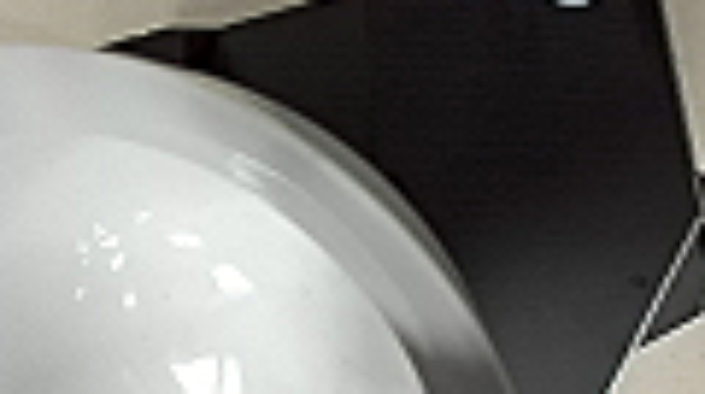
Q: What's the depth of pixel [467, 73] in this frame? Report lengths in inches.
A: It's 16.1 in away.
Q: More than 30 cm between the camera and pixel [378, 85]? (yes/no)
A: yes
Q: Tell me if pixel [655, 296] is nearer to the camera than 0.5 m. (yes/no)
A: yes
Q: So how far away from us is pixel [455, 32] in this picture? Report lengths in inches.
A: Pixel [455, 32] sits about 16.3 in away.
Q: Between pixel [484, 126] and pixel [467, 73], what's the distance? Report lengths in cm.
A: It comes to 4.5 cm.
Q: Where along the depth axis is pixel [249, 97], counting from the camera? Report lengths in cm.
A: Roughly 13.7 cm.
